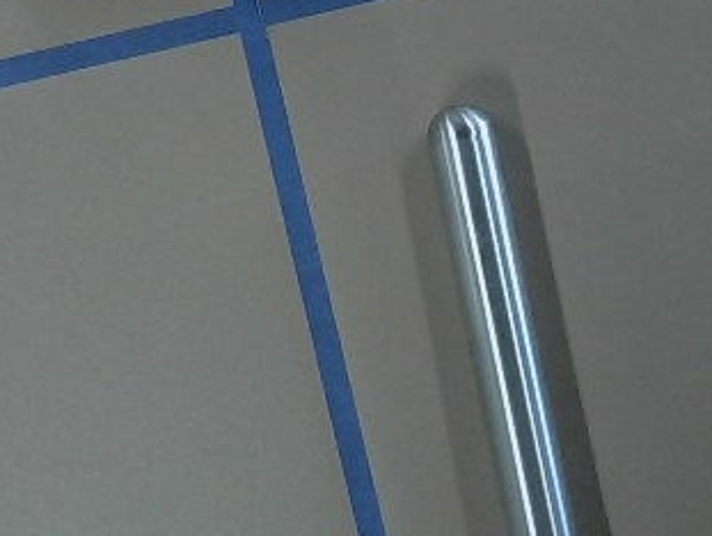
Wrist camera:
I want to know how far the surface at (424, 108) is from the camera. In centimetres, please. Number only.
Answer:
37.9
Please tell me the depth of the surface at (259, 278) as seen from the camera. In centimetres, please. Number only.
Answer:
38.8
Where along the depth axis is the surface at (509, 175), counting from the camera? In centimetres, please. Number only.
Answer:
38.1
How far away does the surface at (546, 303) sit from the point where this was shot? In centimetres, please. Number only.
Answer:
38.6
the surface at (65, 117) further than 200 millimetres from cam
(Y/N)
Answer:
Y
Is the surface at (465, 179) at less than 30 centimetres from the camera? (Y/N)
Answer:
N
